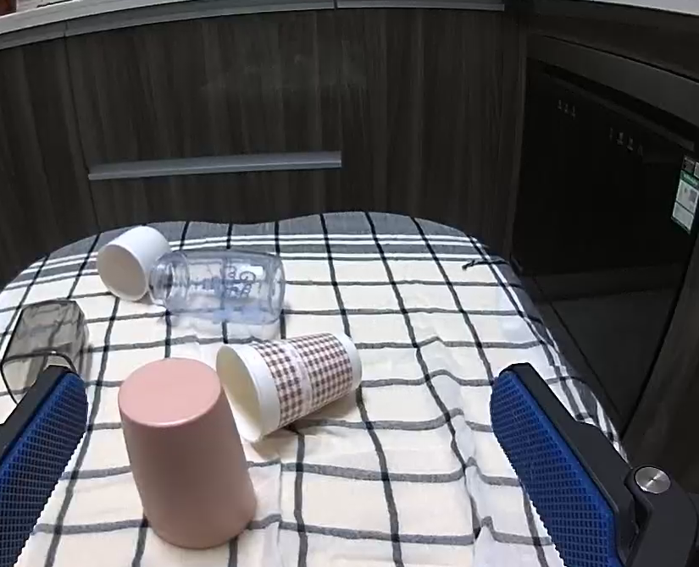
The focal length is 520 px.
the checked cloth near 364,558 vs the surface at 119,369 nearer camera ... The checked cloth near 364,558.
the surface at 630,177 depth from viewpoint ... 0.68 metres.
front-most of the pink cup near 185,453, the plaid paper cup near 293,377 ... The pink cup.
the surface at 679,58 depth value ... 0.51 metres.
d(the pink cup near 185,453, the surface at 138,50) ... 0.98 metres.
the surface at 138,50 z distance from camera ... 0.96 metres.
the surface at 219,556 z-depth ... 0.29 metres.
